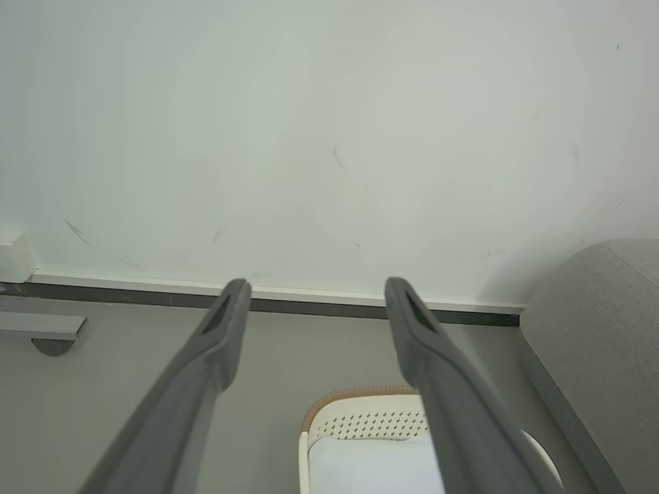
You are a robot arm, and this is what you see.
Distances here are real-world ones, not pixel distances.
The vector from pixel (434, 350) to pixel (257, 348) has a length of 64.4 cm.
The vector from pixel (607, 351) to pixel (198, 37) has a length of 75.9 cm.
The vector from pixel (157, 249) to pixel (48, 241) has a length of 21.3 cm.
